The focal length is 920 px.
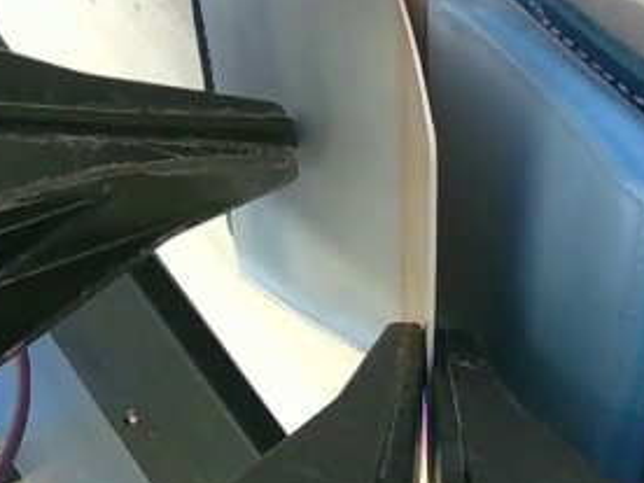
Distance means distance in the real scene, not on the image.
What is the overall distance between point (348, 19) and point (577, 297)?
0.215 ft

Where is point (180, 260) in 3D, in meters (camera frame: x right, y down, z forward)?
(-0.043, 0.006, 0.295)

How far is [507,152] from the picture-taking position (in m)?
0.12

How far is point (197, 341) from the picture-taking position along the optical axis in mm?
324

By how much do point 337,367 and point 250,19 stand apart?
92mm

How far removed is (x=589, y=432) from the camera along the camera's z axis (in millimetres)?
121

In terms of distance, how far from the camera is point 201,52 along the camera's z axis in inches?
8.03

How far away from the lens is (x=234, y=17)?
185 mm

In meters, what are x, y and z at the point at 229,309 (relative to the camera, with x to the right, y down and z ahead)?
(-0.026, 0.020, 0.278)

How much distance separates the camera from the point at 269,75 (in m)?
0.18

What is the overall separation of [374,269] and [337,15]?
53 millimetres

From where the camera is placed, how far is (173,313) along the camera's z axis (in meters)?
0.33

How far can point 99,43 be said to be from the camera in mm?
275

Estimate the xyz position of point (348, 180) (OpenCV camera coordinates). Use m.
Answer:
(0.006, -0.012, 0.179)

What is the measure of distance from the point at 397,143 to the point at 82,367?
1.087 ft

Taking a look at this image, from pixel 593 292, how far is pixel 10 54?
0.10 meters

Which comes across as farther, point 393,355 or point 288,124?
point 288,124

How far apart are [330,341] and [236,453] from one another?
11.3cm

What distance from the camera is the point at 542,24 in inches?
4.73
